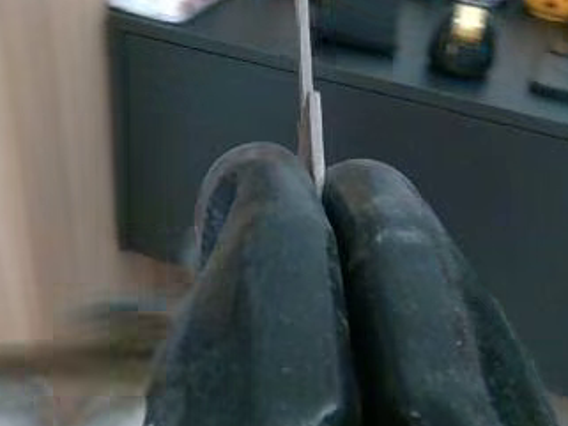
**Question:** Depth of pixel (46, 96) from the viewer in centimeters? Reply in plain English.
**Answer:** Close to 74.3 centimetres.

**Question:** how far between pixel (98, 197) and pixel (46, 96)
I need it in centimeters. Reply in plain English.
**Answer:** I'd say 18.0 centimetres.

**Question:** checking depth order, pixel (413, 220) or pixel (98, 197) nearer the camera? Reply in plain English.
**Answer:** Pixel (413, 220), by the look of it.

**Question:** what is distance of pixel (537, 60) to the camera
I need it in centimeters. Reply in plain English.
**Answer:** Looks like 79.0 centimetres.

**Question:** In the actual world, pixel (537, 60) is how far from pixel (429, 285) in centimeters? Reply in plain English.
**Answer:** Roughly 79.3 centimetres.

